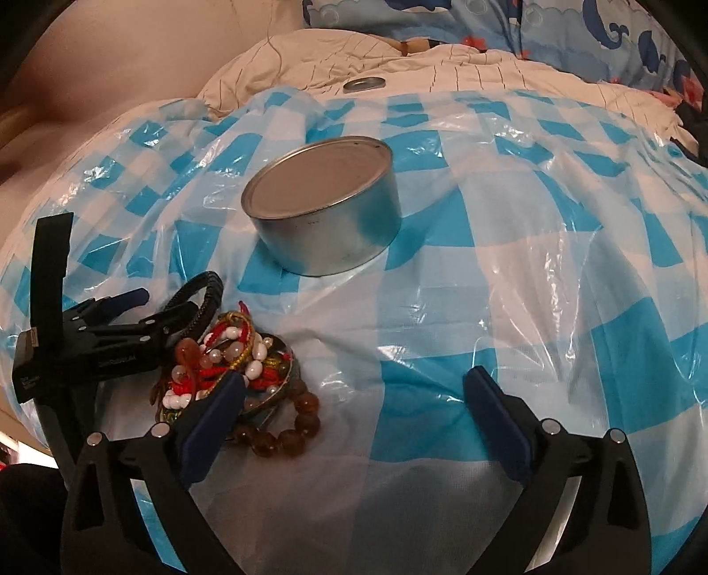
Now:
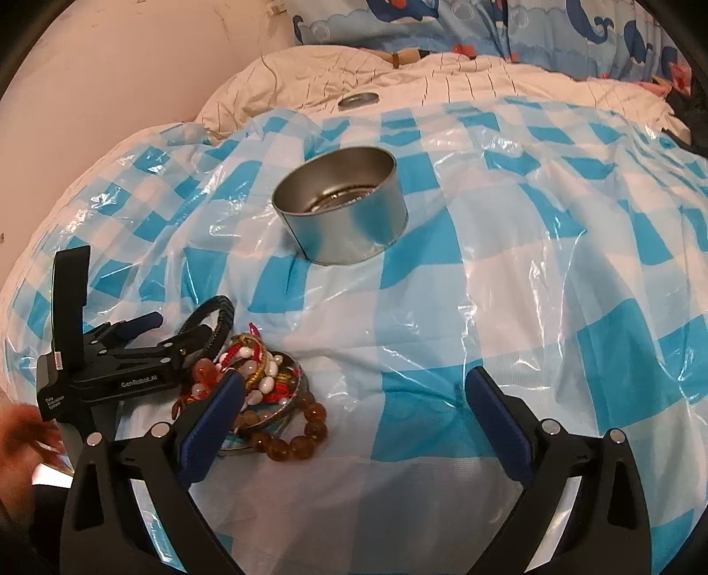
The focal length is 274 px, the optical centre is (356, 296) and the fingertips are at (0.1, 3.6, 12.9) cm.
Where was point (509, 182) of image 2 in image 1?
[523, 168]
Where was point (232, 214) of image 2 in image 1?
[228, 186]
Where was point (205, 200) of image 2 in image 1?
[201, 172]
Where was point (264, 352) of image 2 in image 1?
[252, 332]
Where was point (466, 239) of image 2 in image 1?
[477, 222]
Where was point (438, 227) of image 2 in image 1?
[449, 207]
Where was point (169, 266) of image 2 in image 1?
[158, 241]
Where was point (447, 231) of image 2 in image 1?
[457, 212]
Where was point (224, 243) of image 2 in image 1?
[217, 217]
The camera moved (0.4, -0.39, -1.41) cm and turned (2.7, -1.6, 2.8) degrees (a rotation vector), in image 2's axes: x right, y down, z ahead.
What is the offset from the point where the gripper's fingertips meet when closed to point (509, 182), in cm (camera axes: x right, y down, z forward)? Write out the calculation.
In image 1: (523, 168)
Lens distortion: too large to triangulate
Depth by eye ≈ 16.0 cm
Right of the camera ≈ 11.0 cm
Down from the camera ≈ -8.2 cm
From the fingertips = (right, down, depth) − fingertips = (11.0, -8.2, 16.0) − (0.1, 3.6, 12.9) = (10.9, -11.8, 3.1) cm
Between the fingers? no
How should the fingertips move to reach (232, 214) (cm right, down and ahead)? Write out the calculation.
In image 1: (228, 186)
Lens distortion: too large to triangulate
Depth by eye ≈ 24.7 cm
Right of the camera ≈ -12.5 cm
Down from the camera ≈ -8.3 cm
From the fingertips = (right, down, depth) − fingertips = (-12.5, -8.3, 24.7) − (0.1, 3.6, 12.9) = (-12.6, -11.9, 11.8) cm
Between the fingers? no
